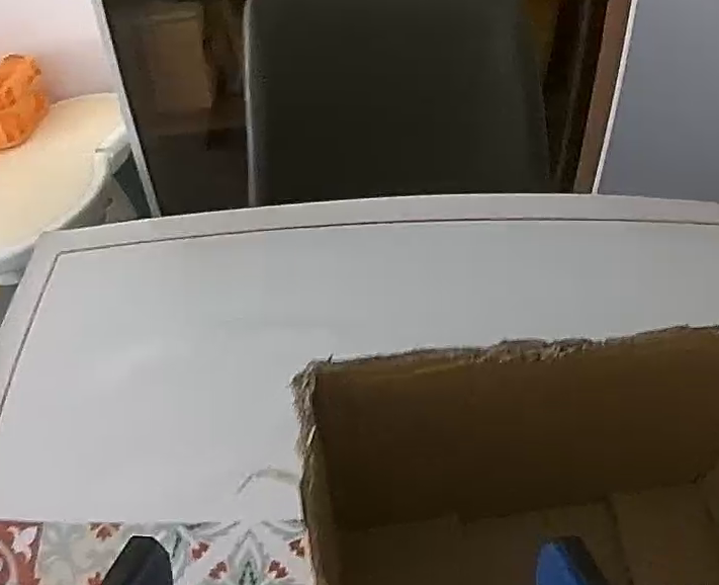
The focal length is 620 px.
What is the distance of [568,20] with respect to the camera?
1.035 metres

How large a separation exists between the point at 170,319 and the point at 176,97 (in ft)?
2.613

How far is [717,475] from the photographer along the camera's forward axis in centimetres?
30.6

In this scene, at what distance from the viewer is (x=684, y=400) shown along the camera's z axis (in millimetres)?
257

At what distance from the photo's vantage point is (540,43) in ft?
3.512

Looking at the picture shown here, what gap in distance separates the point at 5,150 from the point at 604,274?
124.1cm

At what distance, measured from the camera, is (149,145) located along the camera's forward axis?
112.1 centimetres

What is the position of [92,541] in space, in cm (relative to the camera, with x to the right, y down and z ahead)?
(-16.2, 14.6, 32.8)

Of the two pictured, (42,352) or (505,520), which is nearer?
(505,520)

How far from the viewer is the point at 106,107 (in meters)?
1.266

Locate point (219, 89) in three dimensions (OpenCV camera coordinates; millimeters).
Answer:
(-268, -403, 1154)

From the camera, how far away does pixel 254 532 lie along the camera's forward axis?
0.333 metres

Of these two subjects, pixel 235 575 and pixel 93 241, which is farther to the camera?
pixel 93 241

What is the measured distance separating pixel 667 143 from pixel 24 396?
103.8 centimetres

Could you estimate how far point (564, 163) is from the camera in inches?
47.85

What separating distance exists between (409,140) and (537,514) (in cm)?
57.7

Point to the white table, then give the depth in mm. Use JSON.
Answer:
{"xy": [181, 345], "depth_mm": 436}
